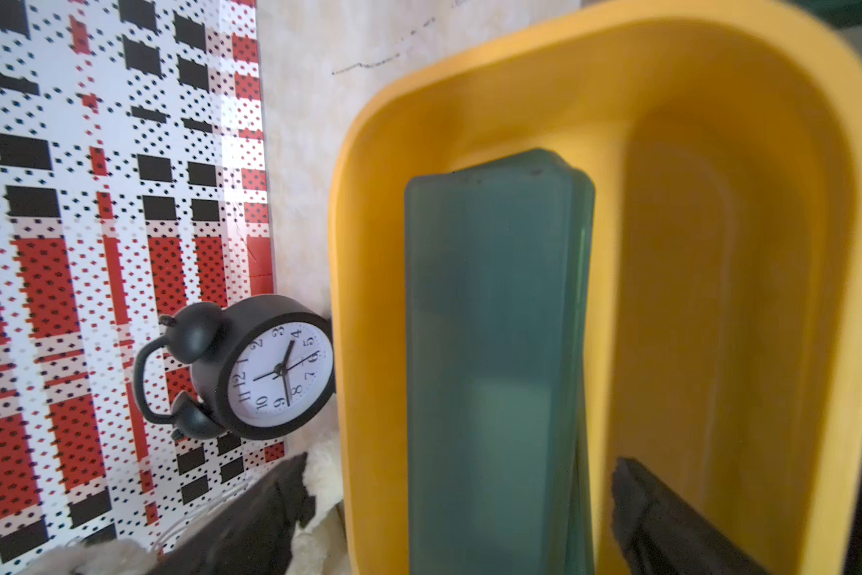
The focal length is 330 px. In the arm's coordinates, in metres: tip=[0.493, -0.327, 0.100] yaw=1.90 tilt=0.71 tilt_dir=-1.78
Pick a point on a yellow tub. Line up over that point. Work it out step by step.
Yellow tub: at (761, 251)
Spot straight below the gripper: (505, 429)
Offset right in the picture ≈ 0.068 m
Offset up in the picture ≈ 0.059 m
Picture right, in the arm's axes = (cos(yaw), sin(yaw)) = (cos(1.90), sin(1.90)) = (-0.323, 0.946)
Picture up, in the arm's axes = (-sin(yaw), cos(yaw)) = (-0.946, -0.323)
Move = offset right × picture right + offset up × picture up = 0.068 × (-0.323, 0.946) + 0.059 × (-0.946, -0.323) = (-0.078, 0.045) m
Target = tip + move = (0.493, -0.327) + (-0.078, 0.045) = (0.415, -0.282) m
Length of the move = √((-0.078)² + 0.045²) = 0.090 m
Lined up before moving (within 0.02 m)? 0.090 ≥ 0.02, so no
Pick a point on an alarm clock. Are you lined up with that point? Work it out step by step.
Alarm clock: at (256, 349)
Spot straight below the gripper: (505, 429)
Offset right in the picture ≈ -0.176 m
Offset up in the picture ≈ -0.001 m
Picture right, in the arm's axes = (cos(yaw), sin(yaw)) = (cos(1.90), sin(1.90)) = (-0.323, 0.946)
Picture up, in the arm's axes = (-sin(yaw), cos(yaw)) = (-0.946, -0.323)
Move = offset right × picture right + offset up × picture up = -0.176 × (-0.323, 0.946) + (-0.001) × (-0.946, -0.323) = (0.058, -0.166) m
Target = tip + move = (0.493, -0.327) + (0.058, -0.166) = (0.551, -0.493) m
Length of the move = √(0.058² + (-0.166)²) = 0.176 m
Lined up (within 0.02 m)? 0.176 ≥ 0.02, so no
